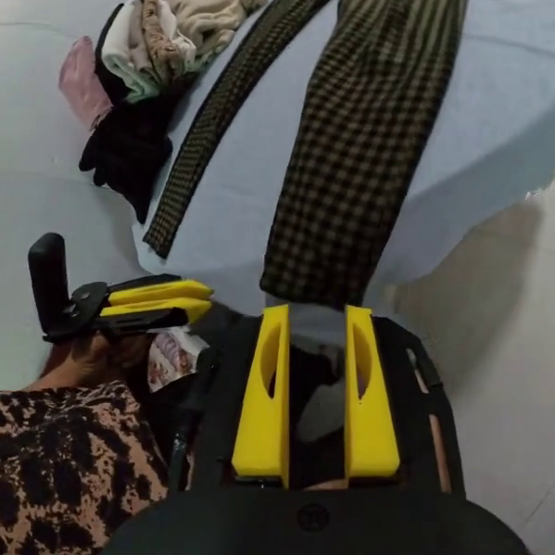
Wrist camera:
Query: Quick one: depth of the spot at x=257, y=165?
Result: 20.8 in
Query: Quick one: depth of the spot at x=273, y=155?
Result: 19.9 in
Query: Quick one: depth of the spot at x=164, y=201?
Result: 30.0 in
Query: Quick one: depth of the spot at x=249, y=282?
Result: 20.7 in
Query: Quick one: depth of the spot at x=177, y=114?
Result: 34.2 in
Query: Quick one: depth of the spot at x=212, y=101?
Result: 26.4 in
